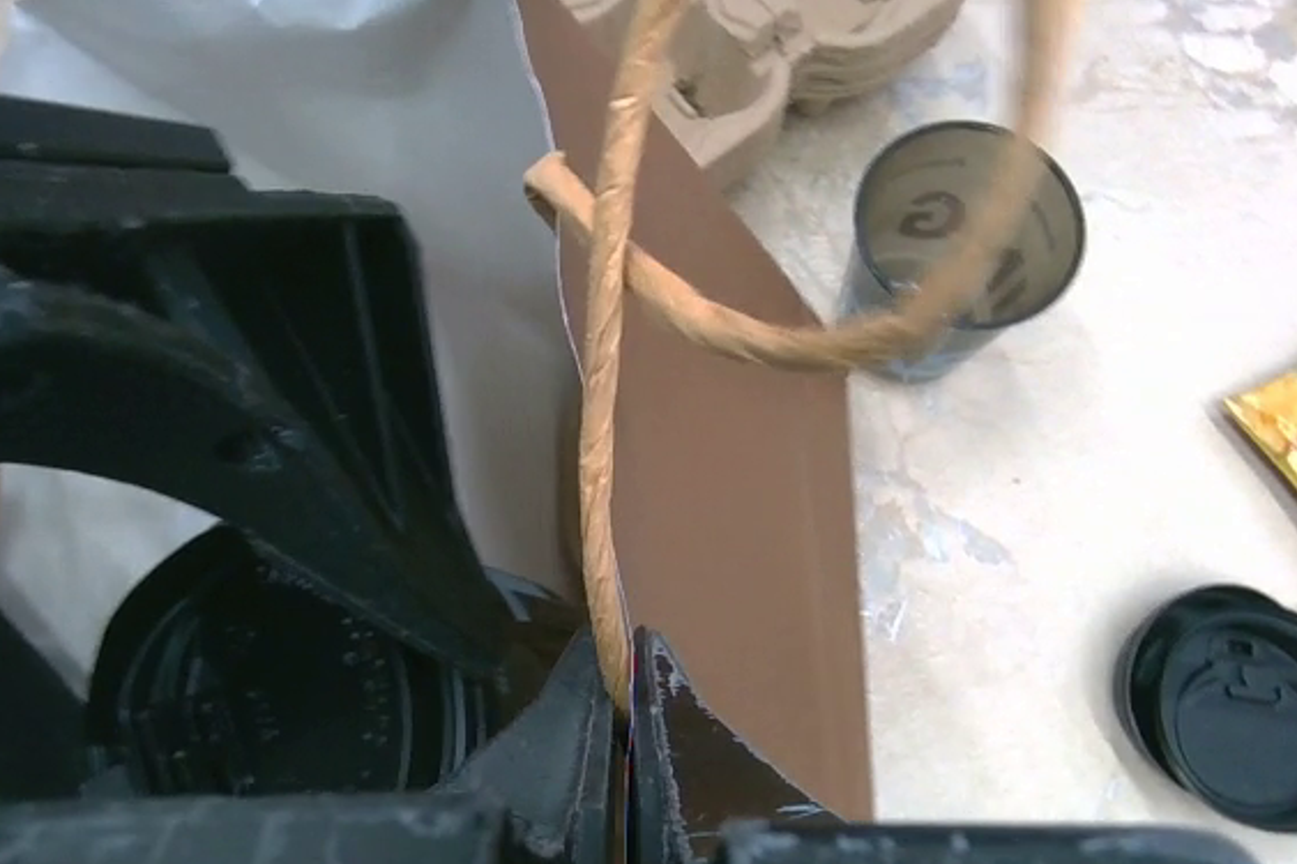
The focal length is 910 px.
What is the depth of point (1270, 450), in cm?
40.8
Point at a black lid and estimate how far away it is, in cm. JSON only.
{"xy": [1231, 685], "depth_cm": 37.5}
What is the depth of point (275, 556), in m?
0.12
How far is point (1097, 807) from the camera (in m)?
0.39
